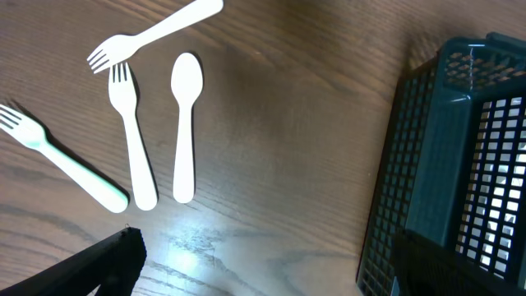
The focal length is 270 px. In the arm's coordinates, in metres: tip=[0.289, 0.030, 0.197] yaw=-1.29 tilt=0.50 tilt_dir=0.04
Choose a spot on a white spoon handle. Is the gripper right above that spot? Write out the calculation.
White spoon handle: pixel (183, 168)
Where the gripper would land: (239, 182)
Error right in the image ≈ -0.062 m
Error up in the image ≈ 0.016 m
Image right, in the arm's axes = (cos(yaw), sin(yaw)) = (cos(-1.29), sin(-1.29)) = (0.277, -0.961)
Image up, in the arm's axes = (-sin(yaw), cos(yaw)) = (0.961, 0.277)
Move = error right · image right + error up · image up = -0.062 · (0.277, -0.961) + 0.016 · (0.961, 0.277) = (-0.002, 0.064) m
Target = tip + move = (0.289, 0.030) + (-0.002, 0.064) = (0.287, 0.094) m
Distance to move = √((-0.002)² + 0.064²) = 0.064 m
Lined up (within 0.02 m)? 0.064 ≥ 0.02, so no
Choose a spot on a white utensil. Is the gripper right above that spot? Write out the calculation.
White utensil: pixel (19, 126)
Where the gripper would land: (239, 182)
Error right in the image ≈ -0.229 m
Error up in the image ≈ 0.060 m
Image right, in the arm's axes = (cos(yaw), sin(yaw)) = (cos(-1.29), sin(-1.29)) = (0.277, -0.961)
Image up, in the arm's axes = (-sin(yaw), cos(yaw)) = (0.961, 0.277)
Move = error right · image right + error up · image up = -0.229 · (0.277, -0.961) + 0.060 · (0.961, 0.277) = (-0.006, 0.237) m
Target = tip + move = (0.289, 0.030) + (-0.006, 0.237) = (0.283, 0.267) m
Distance to move = √((-0.006)² + 0.237²) = 0.237 m
Lined up (within 0.02 m)? 0.237 ≥ 0.02, so no
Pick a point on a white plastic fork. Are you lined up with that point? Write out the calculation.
White plastic fork: pixel (121, 89)
Where the gripper would land: (239, 182)
Error right in the image ≈ -0.128 m
Error up in the image ≈ 0.101 m
Image right, in the arm's axes = (cos(yaw), sin(yaw)) = (cos(-1.29), sin(-1.29)) = (0.277, -0.961)
Image up, in the arm's axes = (-sin(yaw), cos(yaw)) = (0.961, 0.277)
Move = error right · image right + error up · image up = -0.128 · (0.277, -0.961) + 0.101 · (0.961, 0.277) = (0.062, 0.151) m
Target = tip + move = (0.289, 0.030) + (0.062, 0.151) = (0.351, 0.181) m
Distance to move = √(0.062² + 0.151²) = 0.163 m
Lined up (within 0.02 m)? 0.163 ≥ 0.02, so no
